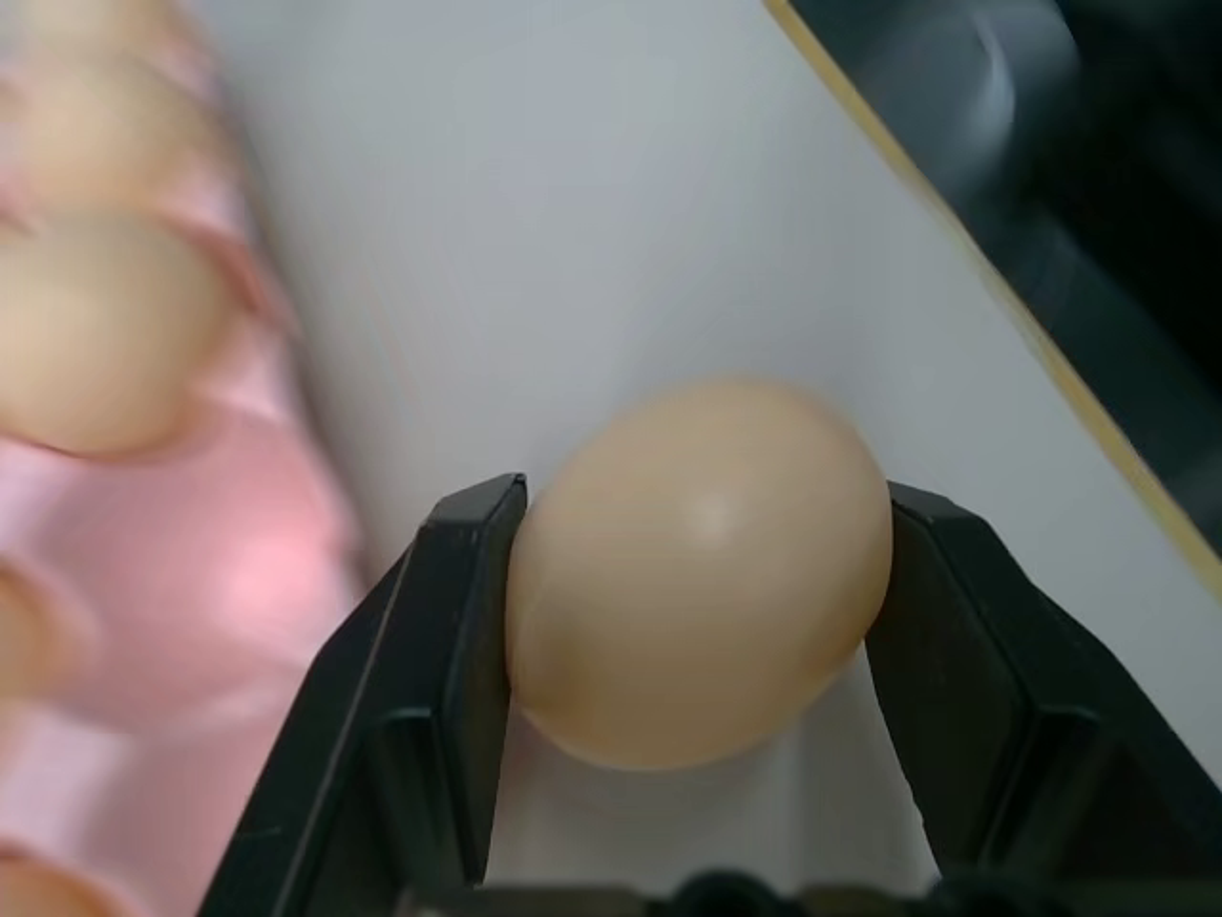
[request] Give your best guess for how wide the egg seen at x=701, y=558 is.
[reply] 4.9 centimeters.
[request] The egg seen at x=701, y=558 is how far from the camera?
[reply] 7.5 centimeters.
